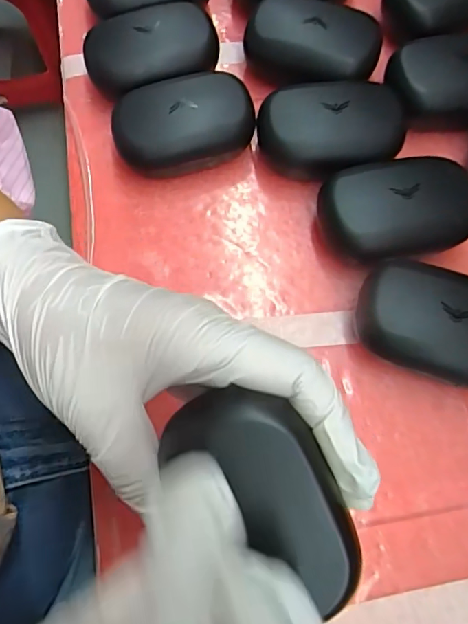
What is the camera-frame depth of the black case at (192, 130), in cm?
30.0
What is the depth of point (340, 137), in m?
0.276
